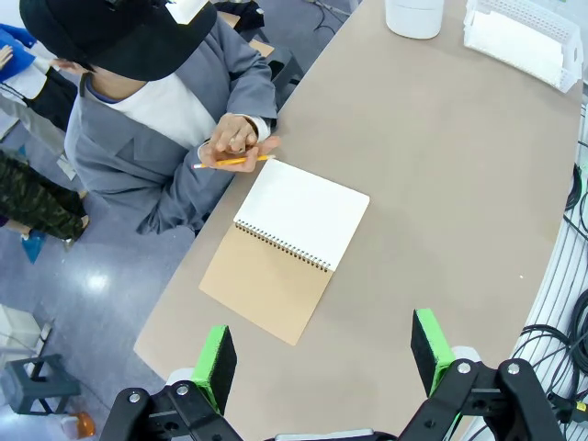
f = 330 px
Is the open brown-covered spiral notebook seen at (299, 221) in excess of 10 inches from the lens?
Yes.
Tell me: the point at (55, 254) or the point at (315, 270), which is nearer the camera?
The point at (315, 270).
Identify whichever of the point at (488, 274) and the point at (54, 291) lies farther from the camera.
The point at (54, 291).
